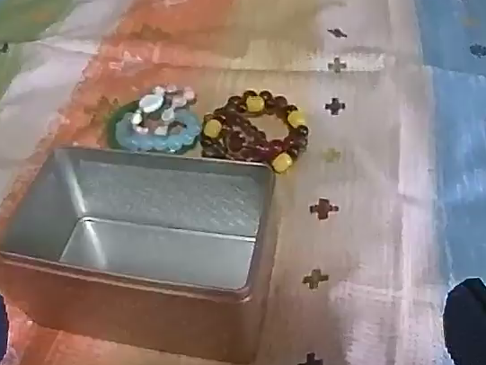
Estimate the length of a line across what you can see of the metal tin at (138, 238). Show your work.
Actual size ≈ 11.4 cm
Edge pixels: (122, 343), (152, 154)
Size in the image = sqrt((152 - 122)^2 + (343 - 154)^2) = 191 px
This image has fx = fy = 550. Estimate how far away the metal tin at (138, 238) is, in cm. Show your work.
Depth = focal length * actual size / size in the image = 550 * 11.4 / 191 = 32.8 cm
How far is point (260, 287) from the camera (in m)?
0.28
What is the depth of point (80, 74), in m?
0.51
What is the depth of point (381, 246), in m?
0.34
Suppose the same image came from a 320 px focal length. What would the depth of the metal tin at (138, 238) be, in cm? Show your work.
Depth = focal length * actual size / size in the image = 320 * 11.4 / 191 = 19.1 cm
